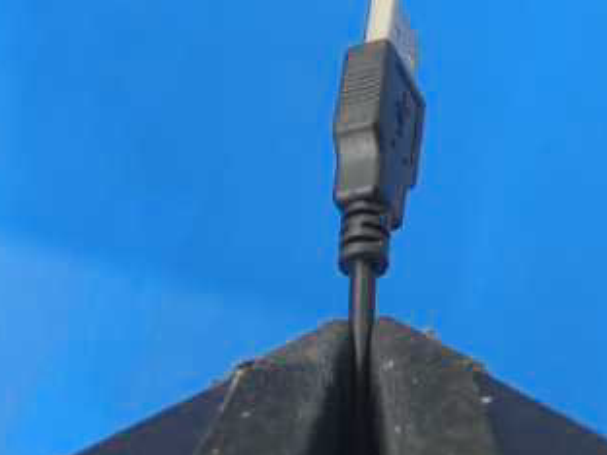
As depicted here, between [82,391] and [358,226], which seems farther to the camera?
[82,391]

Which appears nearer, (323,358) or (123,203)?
(323,358)

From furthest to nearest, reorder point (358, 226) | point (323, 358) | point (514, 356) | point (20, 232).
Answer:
point (20, 232) > point (514, 356) > point (358, 226) > point (323, 358)

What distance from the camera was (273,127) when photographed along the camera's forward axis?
0.985ft

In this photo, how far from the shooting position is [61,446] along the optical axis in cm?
26.4

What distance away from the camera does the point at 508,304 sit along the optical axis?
0.273 metres

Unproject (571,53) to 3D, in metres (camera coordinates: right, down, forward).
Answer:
(0.064, -0.042, 0.303)

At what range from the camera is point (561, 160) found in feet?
0.950

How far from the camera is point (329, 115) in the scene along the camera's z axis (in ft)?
0.987

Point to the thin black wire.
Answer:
(360,279)

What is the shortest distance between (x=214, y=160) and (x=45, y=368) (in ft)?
0.204

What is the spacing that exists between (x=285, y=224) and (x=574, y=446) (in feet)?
0.637

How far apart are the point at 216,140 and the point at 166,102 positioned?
17mm

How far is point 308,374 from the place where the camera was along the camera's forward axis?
124mm

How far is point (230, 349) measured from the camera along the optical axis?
273mm

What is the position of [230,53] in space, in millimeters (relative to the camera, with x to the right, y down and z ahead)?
(-18, -42, 312)

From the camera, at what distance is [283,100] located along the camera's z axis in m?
0.304

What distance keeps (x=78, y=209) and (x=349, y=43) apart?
0.251ft
